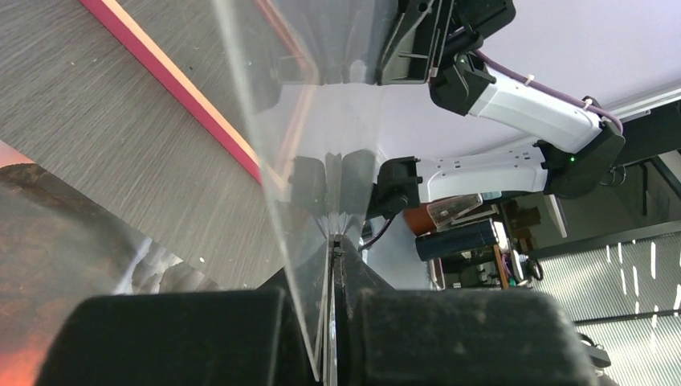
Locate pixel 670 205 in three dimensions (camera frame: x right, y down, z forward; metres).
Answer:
(3.830, 0.134, 3.983)

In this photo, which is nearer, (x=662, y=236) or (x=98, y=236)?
(x=98, y=236)

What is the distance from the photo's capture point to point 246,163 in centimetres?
44.1

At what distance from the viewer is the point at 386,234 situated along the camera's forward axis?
79.6 centimetres

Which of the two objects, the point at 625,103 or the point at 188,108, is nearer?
the point at 188,108

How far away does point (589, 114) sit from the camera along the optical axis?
465mm

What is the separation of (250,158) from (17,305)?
0.266 metres

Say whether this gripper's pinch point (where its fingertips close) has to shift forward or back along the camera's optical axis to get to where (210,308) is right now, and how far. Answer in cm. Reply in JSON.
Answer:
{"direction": "back", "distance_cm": 11.6}

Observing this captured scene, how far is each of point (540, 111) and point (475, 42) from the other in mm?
143

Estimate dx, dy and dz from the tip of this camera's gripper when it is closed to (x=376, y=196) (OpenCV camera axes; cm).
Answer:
(6.5, -1.4, 45.6)

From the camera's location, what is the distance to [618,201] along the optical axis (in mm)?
4295

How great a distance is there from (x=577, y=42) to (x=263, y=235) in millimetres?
740

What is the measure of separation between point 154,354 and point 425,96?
2.840 feet

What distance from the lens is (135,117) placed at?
0.329 metres

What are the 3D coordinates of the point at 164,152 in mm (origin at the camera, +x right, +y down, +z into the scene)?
(-177, -41, 346)

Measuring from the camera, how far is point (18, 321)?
8.30 inches

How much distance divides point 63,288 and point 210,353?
276 mm

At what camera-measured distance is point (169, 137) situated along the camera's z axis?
0.358 m

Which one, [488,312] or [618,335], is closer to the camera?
[488,312]

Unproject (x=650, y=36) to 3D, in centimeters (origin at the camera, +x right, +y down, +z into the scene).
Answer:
(62.0, -31.4, 68.8)

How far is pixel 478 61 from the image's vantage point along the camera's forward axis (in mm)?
436

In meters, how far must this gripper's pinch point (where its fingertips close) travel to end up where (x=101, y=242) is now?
0.216

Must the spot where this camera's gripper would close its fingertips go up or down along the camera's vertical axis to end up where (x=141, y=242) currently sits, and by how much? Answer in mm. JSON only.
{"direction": "down", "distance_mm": 23}

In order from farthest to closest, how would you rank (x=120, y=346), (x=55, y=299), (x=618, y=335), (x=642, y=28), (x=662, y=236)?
(x=662, y=236), (x=618, y=335), (x=642, y=28), (x=55, y=299), (x=120, y=346)

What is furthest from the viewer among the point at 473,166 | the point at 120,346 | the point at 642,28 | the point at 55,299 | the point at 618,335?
the point at 618,335

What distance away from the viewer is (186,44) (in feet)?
1.380

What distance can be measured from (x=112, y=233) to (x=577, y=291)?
4518 mm
